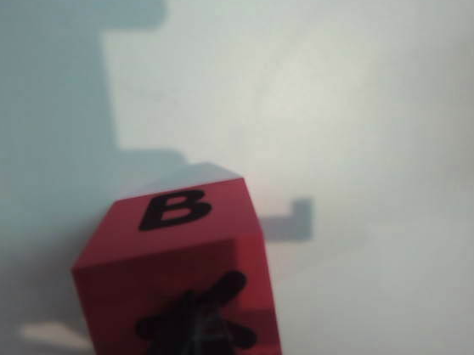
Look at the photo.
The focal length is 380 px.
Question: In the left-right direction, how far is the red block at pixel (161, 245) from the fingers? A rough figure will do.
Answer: 1 centimetre left

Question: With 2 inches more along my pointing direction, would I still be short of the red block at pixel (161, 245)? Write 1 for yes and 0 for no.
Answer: 0

